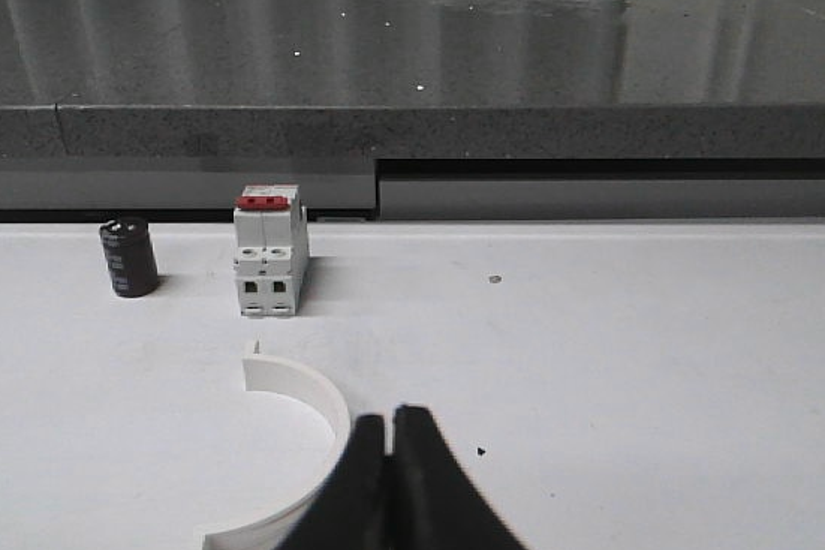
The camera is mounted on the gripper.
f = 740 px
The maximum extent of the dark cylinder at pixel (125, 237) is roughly 5.2 cm.
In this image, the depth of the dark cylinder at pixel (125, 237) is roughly 46.9 cm.
